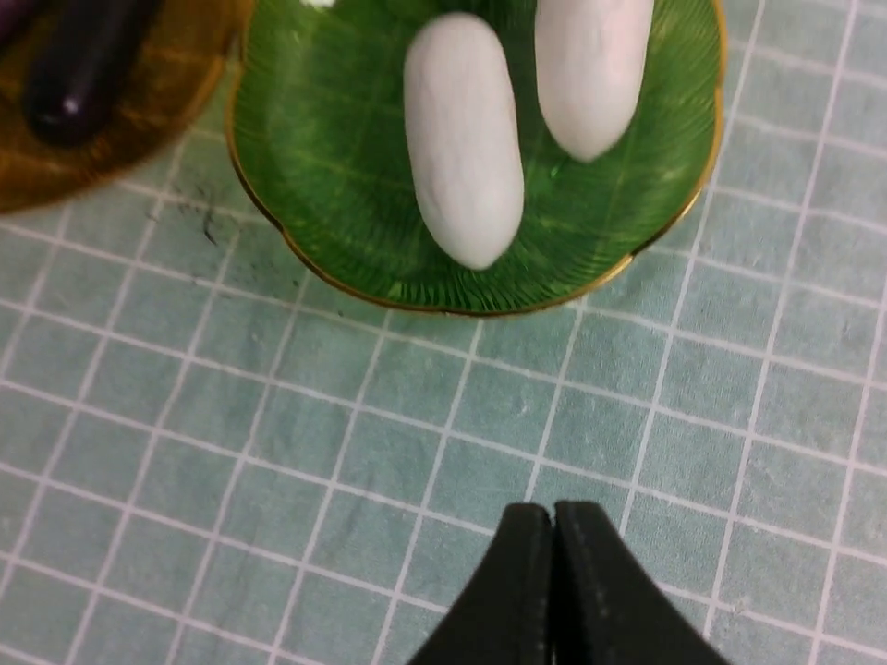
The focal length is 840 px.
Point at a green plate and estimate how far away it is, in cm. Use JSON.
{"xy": [315, 118], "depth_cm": 46.0}
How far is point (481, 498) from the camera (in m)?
0.410
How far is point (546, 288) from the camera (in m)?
0.416
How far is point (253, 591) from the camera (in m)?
0.408
